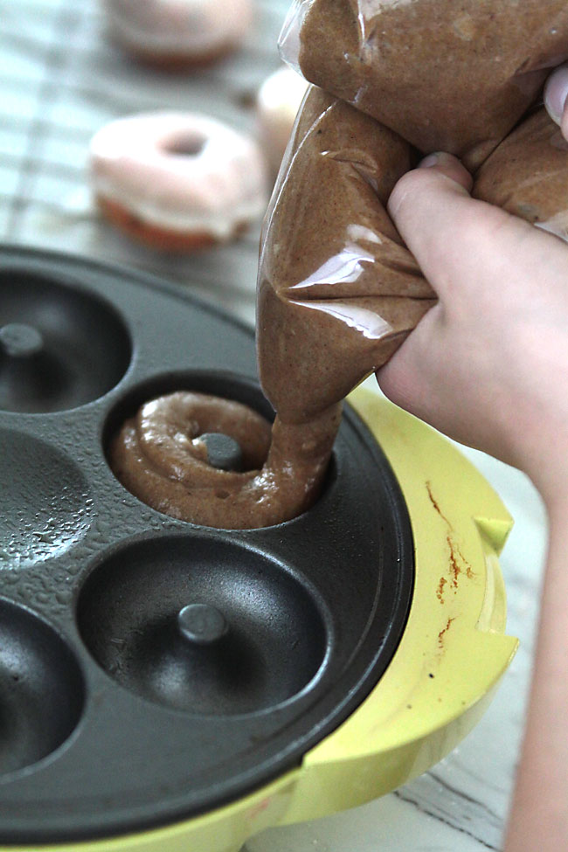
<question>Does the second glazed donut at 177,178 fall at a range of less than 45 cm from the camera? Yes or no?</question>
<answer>no</answer>
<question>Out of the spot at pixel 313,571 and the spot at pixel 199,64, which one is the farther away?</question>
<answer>the spot at pixel 199,64</answer>
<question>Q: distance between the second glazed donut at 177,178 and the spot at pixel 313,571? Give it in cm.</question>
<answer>approx. 24.4 cm</answer>
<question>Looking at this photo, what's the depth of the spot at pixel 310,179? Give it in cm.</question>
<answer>approx. 38.9 cm</answer>
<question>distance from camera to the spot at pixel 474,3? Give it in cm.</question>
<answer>approx. 35.7 cm</answer>
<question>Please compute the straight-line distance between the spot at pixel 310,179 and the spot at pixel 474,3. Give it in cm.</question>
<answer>approx. 5.9 cm</answer>
